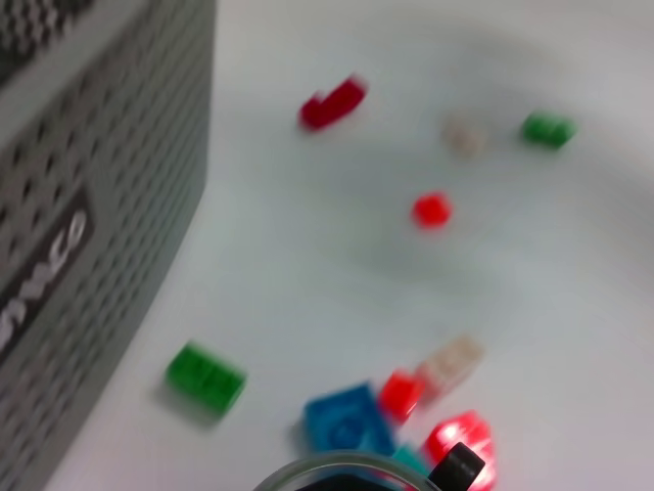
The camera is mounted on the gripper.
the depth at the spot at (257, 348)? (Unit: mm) Roughly 298 mm.
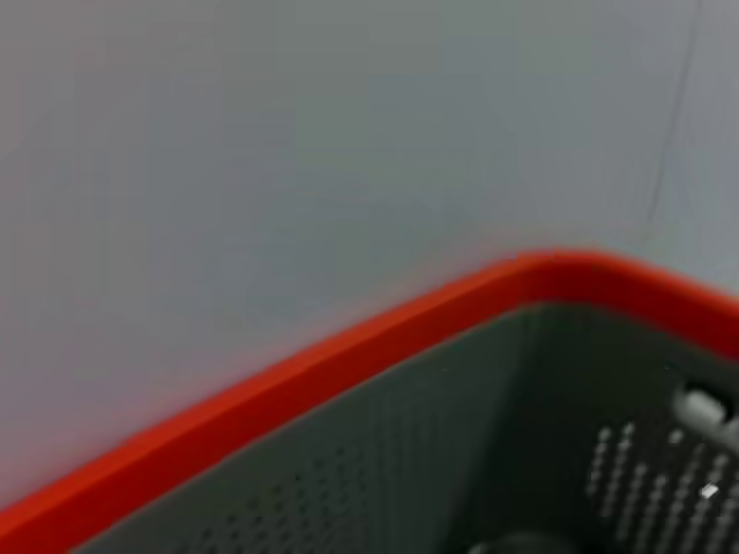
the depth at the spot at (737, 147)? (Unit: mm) Roughly 432 mm.
